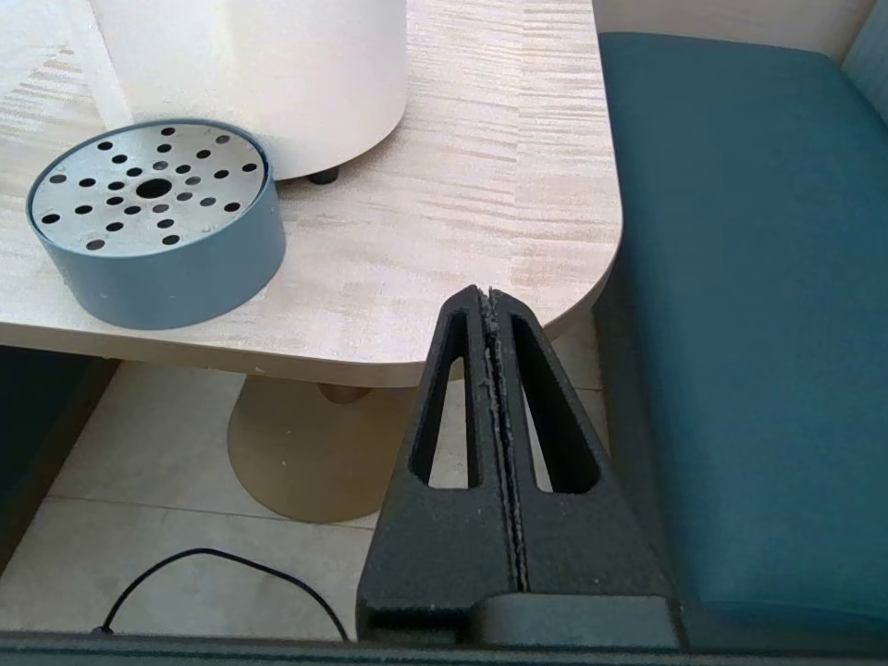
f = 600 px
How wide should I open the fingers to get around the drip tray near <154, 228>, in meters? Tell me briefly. Maybe 0.110 meters.
